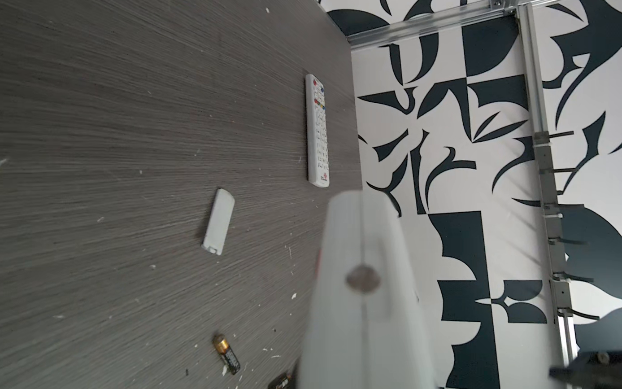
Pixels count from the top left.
Question: Which is nearest the camera out of the spot at (49, 276) and the spot at (469, 161)?
Answer: the spot at (49, 276)

Question: Which is nearest the camera out of the spot at (184, 216) and the spot at (281, 112)?
Answer: the spot at (184, 216)

Question: Which is nearest the camera out of the spot at (64, 202) and the spot at (550, 57)?
Answer: the spot at (64, 202)

